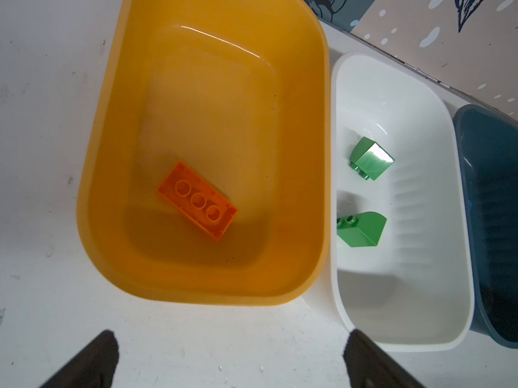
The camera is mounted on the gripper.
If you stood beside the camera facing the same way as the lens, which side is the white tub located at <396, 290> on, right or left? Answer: right
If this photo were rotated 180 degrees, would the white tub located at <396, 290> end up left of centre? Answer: yes
